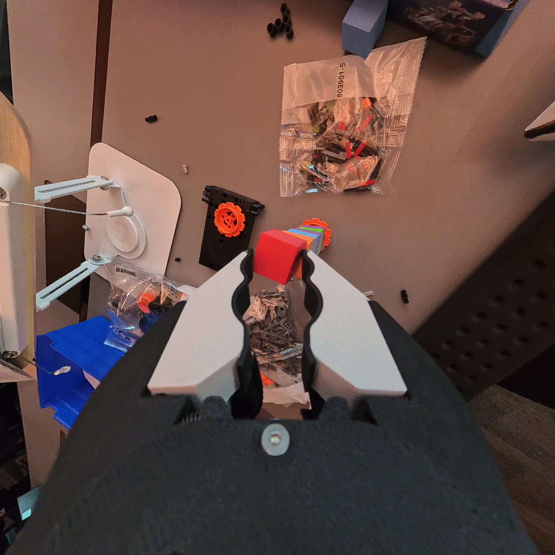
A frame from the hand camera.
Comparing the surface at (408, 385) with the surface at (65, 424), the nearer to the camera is the surface at (408, 385).
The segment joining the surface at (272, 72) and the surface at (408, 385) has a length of 30.8 centimeters.
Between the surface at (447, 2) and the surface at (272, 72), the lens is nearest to the surface at (447, 2).
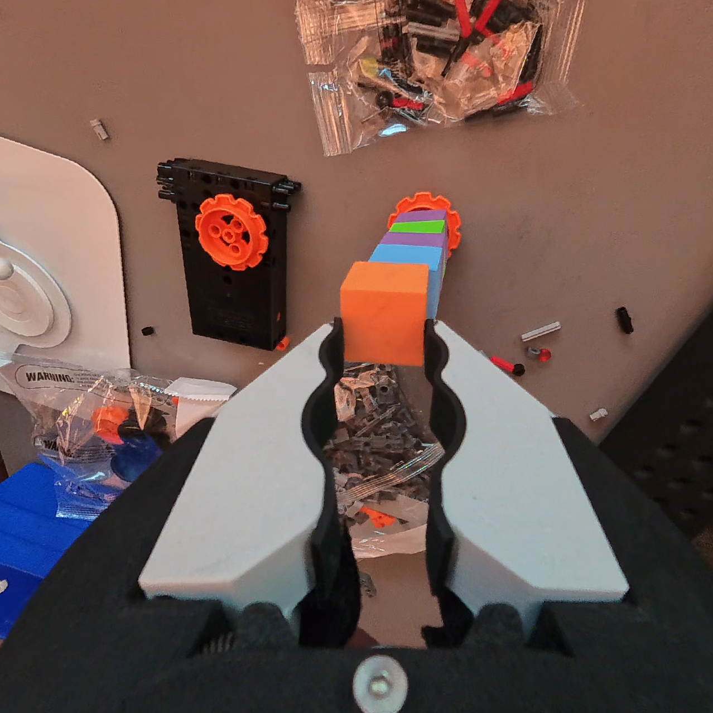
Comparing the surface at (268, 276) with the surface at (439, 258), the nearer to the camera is the surface at (439, 258).
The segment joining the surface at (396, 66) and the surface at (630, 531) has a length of 22.1 centimeters.
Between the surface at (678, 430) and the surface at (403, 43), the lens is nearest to the surface at (403, 43).
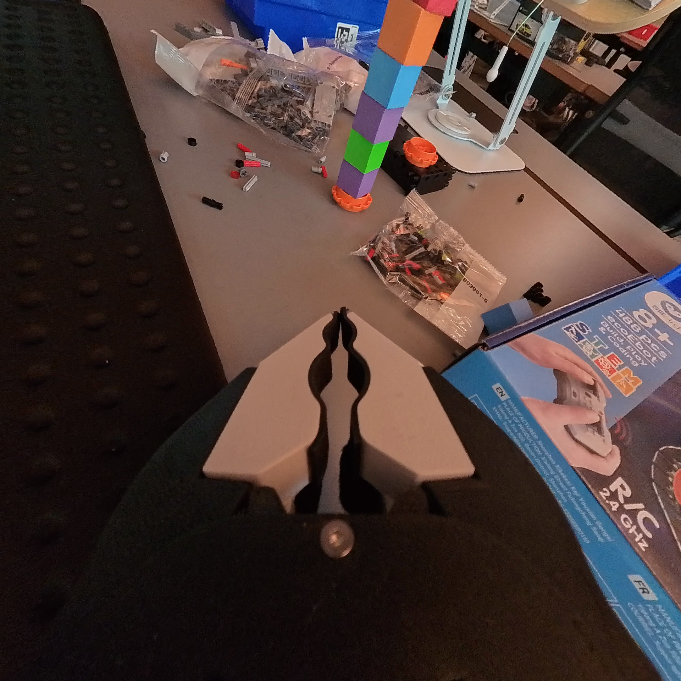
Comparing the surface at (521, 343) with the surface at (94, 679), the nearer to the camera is the surface at (94, 679).
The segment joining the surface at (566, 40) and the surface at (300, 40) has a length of 174.1 centimeters.
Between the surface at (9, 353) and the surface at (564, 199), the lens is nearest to the surface at (9, 353).
